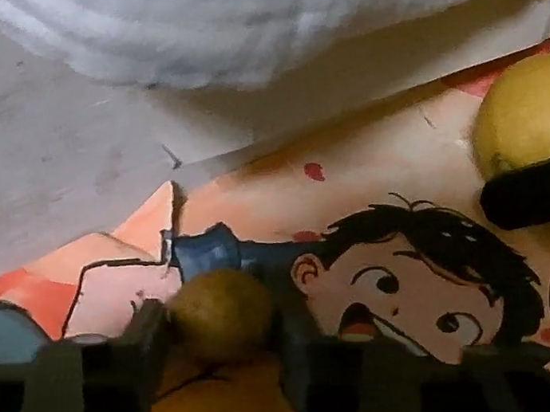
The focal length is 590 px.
I need the width of the small brown fruit. A rough figure will do.
Answer:
3cm
Estimate how far from the lens the small brown fruit is. A rough figure will do.
Answer:
15cm
